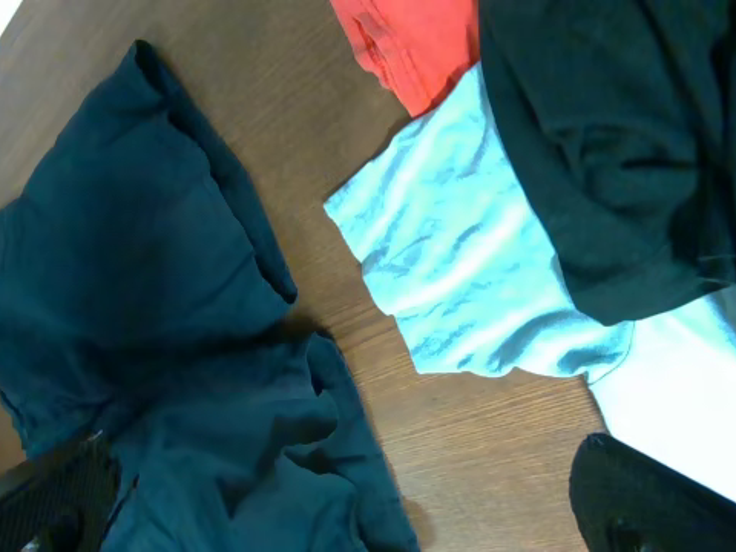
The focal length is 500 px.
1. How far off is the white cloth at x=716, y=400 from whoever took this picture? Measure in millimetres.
around 263 millimetres
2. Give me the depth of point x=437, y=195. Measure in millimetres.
around 305 millimetres
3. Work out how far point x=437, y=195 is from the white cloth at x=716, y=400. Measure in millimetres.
around 183 millimetres
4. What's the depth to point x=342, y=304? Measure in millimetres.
around 359 millimetres
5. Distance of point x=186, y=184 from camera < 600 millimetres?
yes
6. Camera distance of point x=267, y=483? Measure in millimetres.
around 391 millimetres
